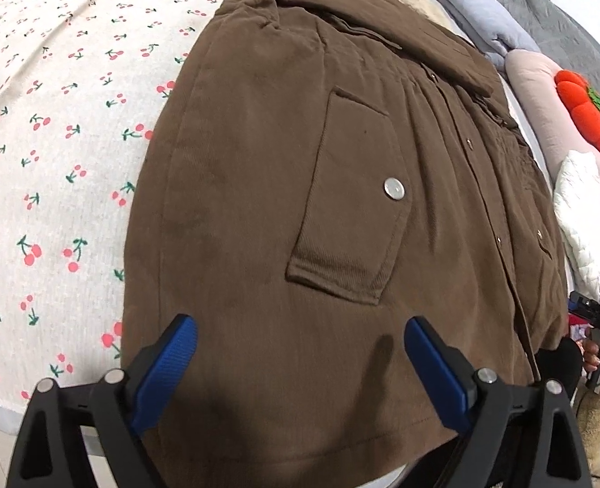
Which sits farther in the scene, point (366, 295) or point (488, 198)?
point (488, 198)

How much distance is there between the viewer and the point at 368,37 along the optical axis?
251 millimetres

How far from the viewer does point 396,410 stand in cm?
13.6

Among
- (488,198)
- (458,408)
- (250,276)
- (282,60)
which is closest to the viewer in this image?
(458,408)

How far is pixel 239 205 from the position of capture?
0.444ft

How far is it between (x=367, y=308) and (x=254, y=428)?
0.088 meters

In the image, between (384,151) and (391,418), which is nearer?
(391,418)

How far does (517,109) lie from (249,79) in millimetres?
887

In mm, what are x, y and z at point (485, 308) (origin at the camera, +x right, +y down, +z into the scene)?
(161, 56, 197)

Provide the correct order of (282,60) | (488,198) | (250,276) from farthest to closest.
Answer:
(488,198), (282,60), (250,276)

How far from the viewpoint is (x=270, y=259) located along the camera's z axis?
0.135 m

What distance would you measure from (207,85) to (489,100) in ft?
1.558

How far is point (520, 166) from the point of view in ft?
1.195

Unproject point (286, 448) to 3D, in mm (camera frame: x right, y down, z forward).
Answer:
(-7, 101, 109)

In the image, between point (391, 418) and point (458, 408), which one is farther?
point (391, 418)

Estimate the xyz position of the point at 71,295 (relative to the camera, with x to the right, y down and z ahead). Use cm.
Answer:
(-11.9, 2.6, 10.6)

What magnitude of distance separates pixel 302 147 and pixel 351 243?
0.214ft

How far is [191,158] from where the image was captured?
0.429ft

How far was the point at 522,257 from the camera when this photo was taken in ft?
0.816

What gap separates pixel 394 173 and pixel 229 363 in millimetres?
164

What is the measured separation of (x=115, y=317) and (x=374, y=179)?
177 mm

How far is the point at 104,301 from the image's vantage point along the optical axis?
0.113m

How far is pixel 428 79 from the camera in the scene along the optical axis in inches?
11.42
